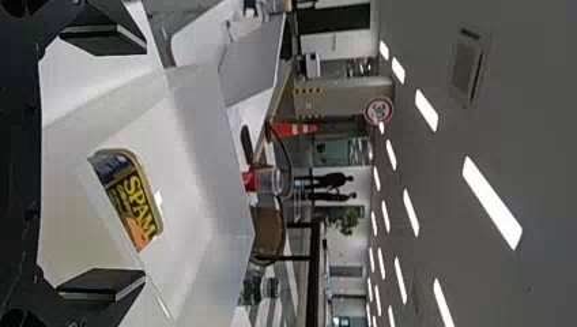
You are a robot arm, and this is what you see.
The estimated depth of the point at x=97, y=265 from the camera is twenty-one centimetres.
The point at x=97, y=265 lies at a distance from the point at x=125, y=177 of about nine centimetres.
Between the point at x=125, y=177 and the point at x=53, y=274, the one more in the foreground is the point at x=53, y=274.
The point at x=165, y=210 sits forty-one centimetres from the camera.
